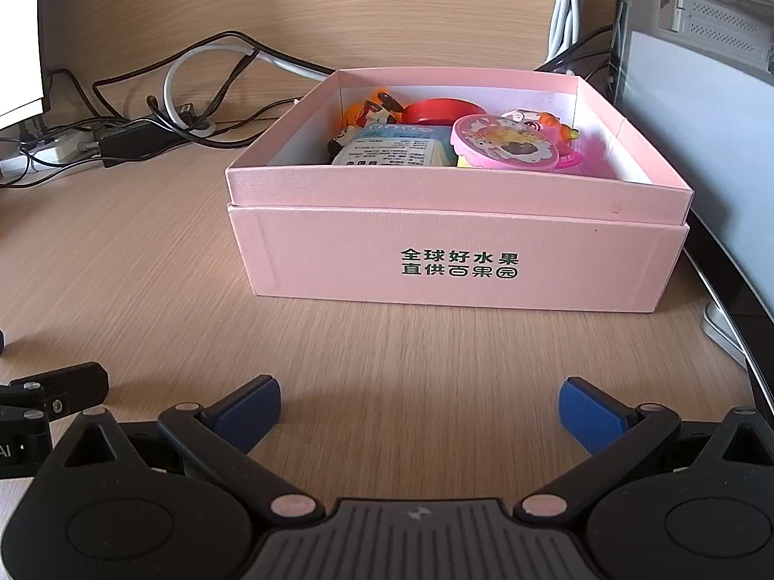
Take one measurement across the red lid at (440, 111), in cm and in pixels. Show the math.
Physical size ~ 5.5 cm
Opposite edges: (403, 111), (485, 111)
Size in the image = 485 - 403 = 82 px
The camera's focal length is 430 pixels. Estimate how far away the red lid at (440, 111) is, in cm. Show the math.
Distance from the camera = focal length * physical size / size in the image = 430 * 5.5 / 82 = 28.8 cm
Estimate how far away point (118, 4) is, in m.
0.325
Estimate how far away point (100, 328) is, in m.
0.176
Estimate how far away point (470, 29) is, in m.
0.348
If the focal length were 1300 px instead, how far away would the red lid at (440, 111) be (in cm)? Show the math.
Distance from the camera = focal length * physical size / size in the image = 1300 * 5.5 / 82 = 87.2 cm
